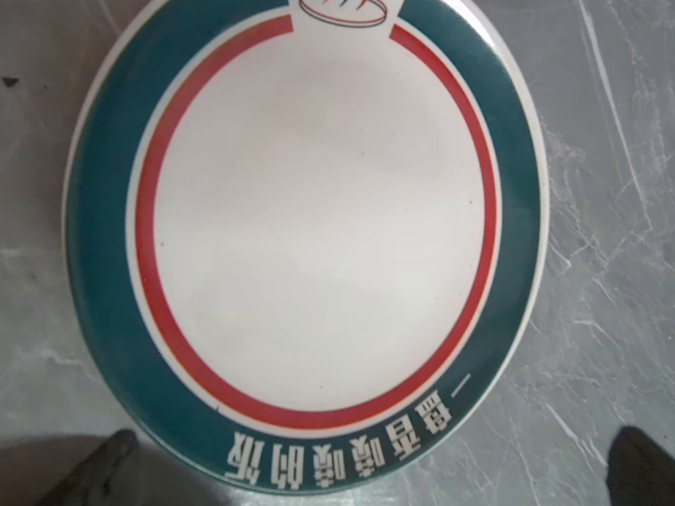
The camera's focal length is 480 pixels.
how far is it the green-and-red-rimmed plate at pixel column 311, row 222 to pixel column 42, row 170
It's about 0.086 meters.
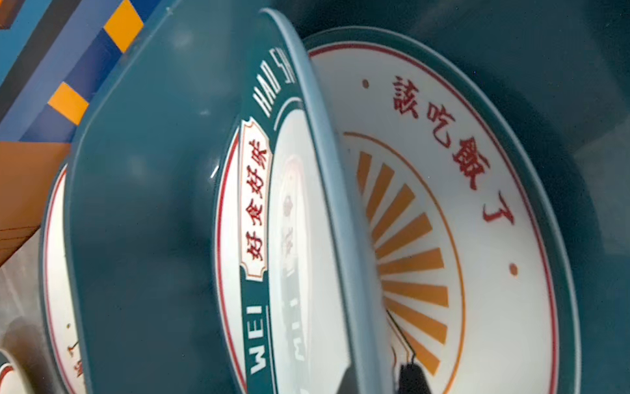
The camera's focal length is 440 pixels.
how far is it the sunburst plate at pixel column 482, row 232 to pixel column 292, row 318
It's about 0.075 meters.
